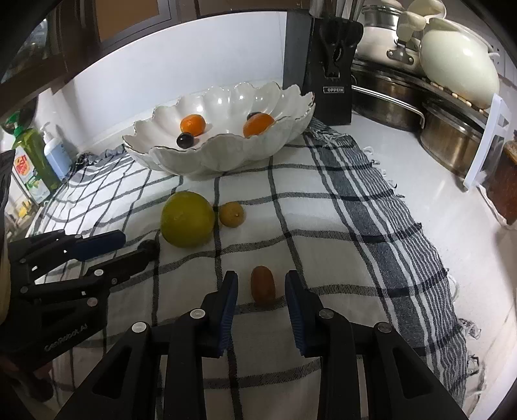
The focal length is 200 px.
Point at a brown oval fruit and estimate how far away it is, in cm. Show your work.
Pixel: (263, 285)
Edges: (250, 289), (275, 285)
Size in the image = sqrt((275 - 250)^2 + (289 - 285)^2) = 25 px
Actual size ≈ 1.8 cm
Depth = focal length * actual size / size in the image = 200 * 1.8 / 25 = 14.4 cm
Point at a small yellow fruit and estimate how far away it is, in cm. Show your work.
Pixel: (232, 214)
Edges: (226, 202), (237, 227)
Size in the image = sqrt((237 - 226)^2 + (227 - 202)^2) = 27 px
Actual size ≈ 2.4 cm
Depth = focal length * actual size / size in the image = 200 * 2.4 / 27 = 17.8 cm
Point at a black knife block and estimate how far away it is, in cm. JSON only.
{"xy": [333, 81], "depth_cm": 25.5}
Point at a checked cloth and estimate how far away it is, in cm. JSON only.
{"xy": [323, 226], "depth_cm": 17.0}
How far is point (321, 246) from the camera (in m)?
0.16
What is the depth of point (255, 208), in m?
0.19
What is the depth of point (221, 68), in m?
0.34
